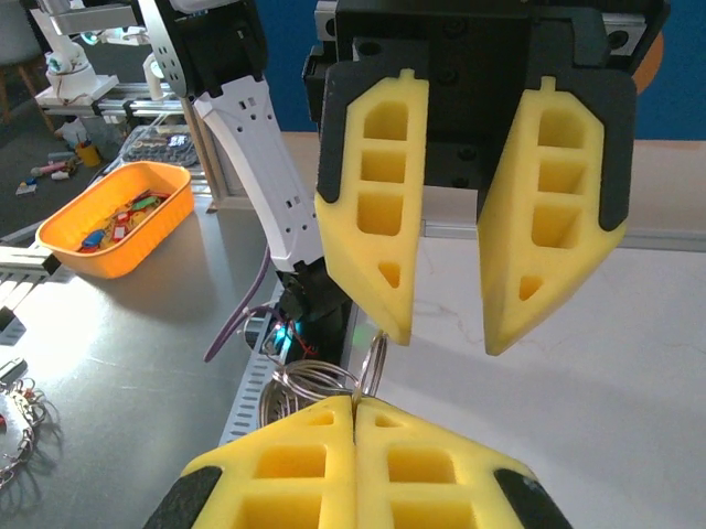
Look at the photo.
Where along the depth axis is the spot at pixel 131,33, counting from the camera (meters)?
1.009 m
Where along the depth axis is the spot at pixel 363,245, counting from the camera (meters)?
0.102 m
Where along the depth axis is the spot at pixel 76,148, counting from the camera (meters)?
2.479 m
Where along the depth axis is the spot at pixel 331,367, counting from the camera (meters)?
0.489 m
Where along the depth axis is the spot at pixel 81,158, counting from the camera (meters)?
2.514 m
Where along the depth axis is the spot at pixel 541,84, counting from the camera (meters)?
0.107 m
